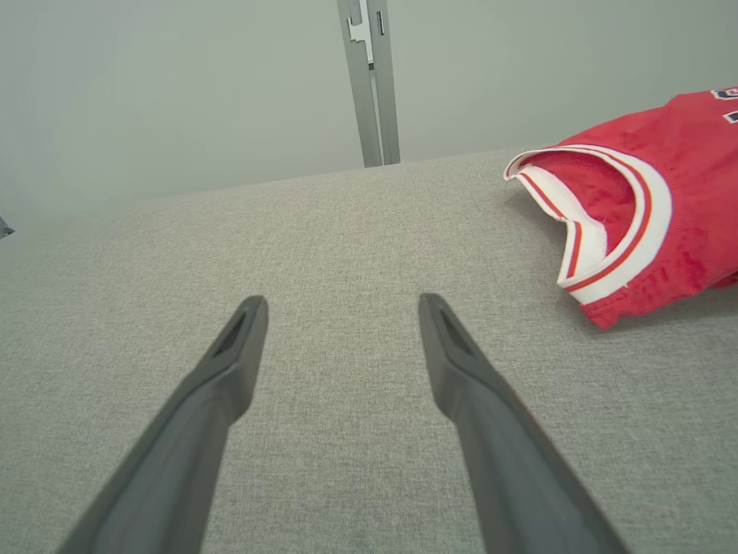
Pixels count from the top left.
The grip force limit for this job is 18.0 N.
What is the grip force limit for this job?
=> 18.0 N
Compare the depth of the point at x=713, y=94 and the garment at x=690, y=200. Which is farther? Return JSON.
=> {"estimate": "point at x=713, y=94"}
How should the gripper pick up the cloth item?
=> Pinch a fold of the fabric firmly and lift it slowly so it doesn't slip or snag.
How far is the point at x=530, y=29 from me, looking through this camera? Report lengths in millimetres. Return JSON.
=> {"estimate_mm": 626}
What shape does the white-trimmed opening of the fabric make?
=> It makes a rounded, curved loop that comes to a point at one side.
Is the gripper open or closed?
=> It is open.
